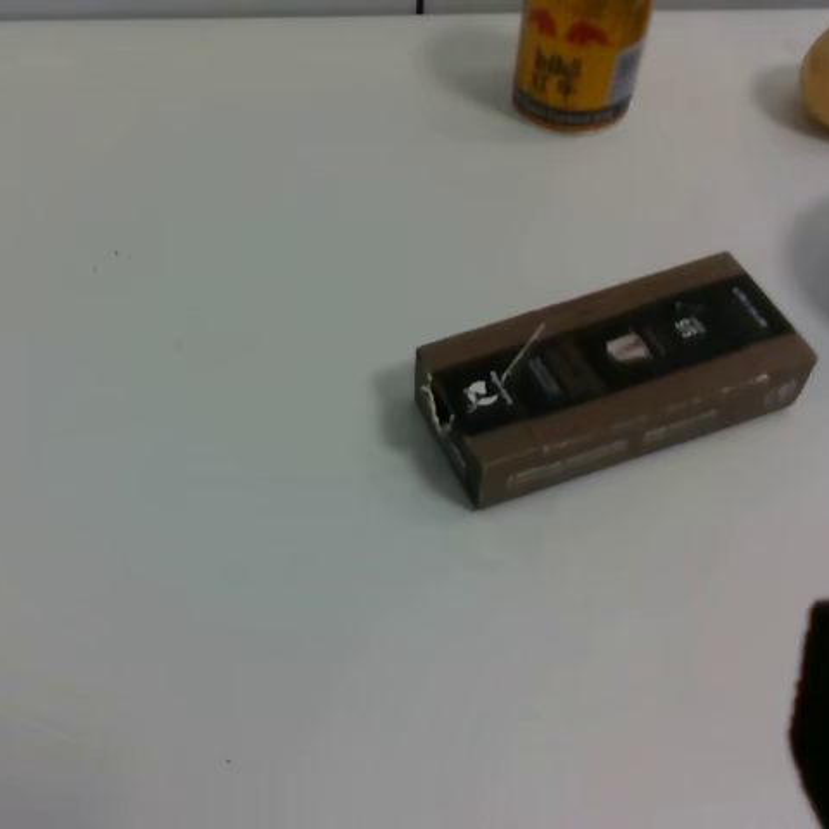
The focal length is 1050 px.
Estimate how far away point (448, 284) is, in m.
0.511
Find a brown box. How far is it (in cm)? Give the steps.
Pixel: (617, 382)
Endpoints: (433, 433), (783, 318)
Size in the image = √((783 − 433)² + (433 − 318)²) = 368 px
True size ≈ 15.3 cm
Depth = focal length × true size ÷ size in the image = 1050 × 15.3 ÷ 368 = 43.7 cm
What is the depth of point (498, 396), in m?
0.417
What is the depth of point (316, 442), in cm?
44.8
